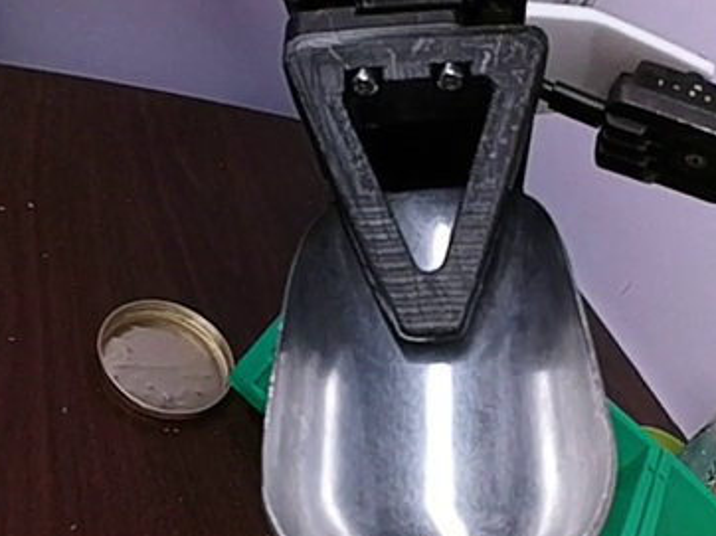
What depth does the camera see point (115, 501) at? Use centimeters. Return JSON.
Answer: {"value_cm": 31.4}
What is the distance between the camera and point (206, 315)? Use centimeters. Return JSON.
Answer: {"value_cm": 44.3}
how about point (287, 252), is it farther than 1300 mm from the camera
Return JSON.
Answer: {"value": false}
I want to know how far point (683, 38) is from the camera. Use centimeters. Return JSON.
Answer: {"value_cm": 68.2}
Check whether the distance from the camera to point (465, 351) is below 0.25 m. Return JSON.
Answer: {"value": true}
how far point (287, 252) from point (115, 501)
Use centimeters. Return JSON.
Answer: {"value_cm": 26.8}
